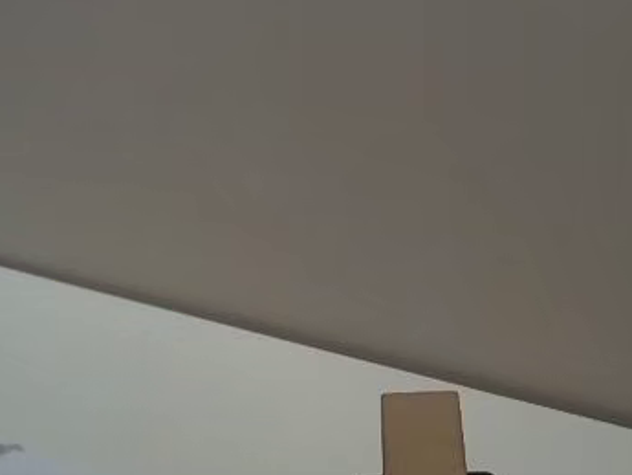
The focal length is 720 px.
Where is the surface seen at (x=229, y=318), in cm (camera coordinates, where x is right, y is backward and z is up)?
(-5.7, -49.6, -5.5)

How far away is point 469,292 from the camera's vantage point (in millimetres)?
415

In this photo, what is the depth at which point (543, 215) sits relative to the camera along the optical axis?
0.38m

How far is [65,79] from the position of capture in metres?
0.44

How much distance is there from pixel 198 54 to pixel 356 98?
87 mm

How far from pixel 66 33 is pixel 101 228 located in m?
0.13

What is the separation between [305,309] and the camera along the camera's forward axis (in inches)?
18.43

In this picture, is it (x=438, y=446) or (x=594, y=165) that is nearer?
(x=438, y=446)

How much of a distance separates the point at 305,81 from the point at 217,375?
163 millimetres

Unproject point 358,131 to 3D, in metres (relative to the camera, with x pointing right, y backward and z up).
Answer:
(0.023, -0.393, 0.056)

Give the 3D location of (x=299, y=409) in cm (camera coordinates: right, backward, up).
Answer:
(-0.8, -37.1, -8.9)

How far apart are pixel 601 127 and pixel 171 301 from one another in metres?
0.31

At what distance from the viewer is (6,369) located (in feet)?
1.32

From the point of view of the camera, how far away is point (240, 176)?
0.44 meters

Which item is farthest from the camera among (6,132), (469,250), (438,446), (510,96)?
(6,132)

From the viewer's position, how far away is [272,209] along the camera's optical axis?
443 mm

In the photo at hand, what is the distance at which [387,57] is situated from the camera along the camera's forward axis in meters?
0.36

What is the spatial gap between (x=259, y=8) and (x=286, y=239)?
0.453ft

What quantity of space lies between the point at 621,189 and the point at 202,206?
0.25 meters

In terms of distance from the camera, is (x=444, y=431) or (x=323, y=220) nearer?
(x=444, y=431)

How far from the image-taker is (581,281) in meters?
0.38

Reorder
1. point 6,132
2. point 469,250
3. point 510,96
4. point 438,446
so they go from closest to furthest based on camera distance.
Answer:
point 438,446
point 510,96
point 469,250
point 6,132
